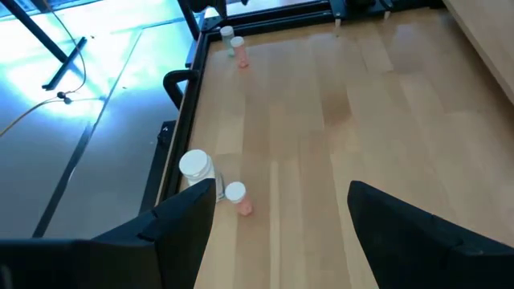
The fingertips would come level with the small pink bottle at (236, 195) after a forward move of 18.9 cm.
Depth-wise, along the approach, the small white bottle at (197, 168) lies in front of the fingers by 20.8 cm.
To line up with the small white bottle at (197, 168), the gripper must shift left.
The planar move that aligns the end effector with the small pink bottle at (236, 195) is 3.9 cm left and 11.3 cm down.
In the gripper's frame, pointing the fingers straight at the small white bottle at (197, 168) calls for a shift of 9.1 cm left and 8.4 cm down.
